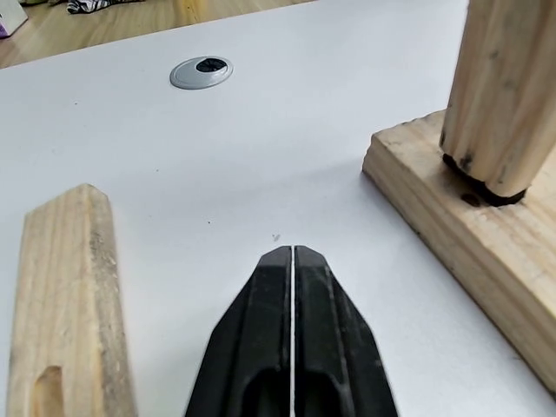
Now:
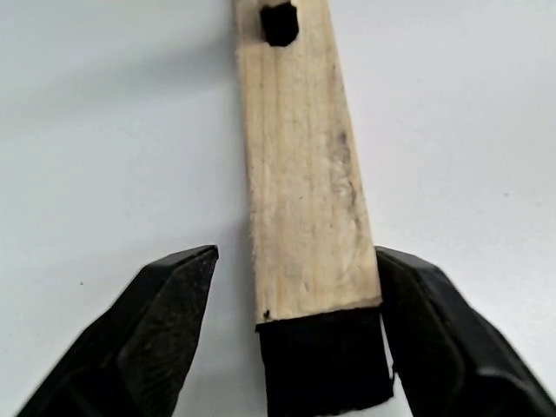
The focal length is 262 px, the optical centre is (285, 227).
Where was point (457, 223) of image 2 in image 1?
out of view
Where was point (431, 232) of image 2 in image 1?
out of view
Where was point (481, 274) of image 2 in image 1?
out of view
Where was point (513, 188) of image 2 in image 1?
out of view
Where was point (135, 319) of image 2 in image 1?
on the gripper
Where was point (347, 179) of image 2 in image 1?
moved
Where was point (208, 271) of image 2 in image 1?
on the gripper
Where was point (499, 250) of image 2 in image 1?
out of view
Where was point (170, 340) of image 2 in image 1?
on the gripper
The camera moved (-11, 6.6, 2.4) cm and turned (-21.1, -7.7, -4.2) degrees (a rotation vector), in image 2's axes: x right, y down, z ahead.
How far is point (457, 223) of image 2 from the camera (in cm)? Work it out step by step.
Match in image 1: out of view, so can't triangulate
Depth ≈ 10.4 cm
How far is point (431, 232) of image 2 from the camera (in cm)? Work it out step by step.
Match in image 1: out of view, so can't triangulate
Depth ≈ 10.5 cm
